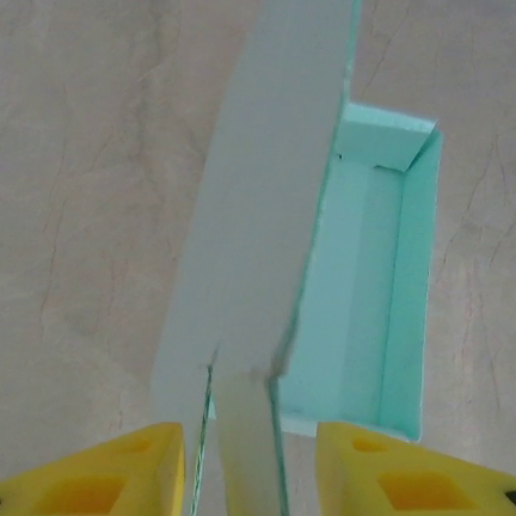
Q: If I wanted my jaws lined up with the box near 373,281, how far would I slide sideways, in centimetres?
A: Right 6.4 centimetres
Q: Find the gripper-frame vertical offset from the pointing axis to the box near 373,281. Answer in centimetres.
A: Down 3.7 centimetres
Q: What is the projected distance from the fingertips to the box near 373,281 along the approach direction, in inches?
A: 5.7 inches
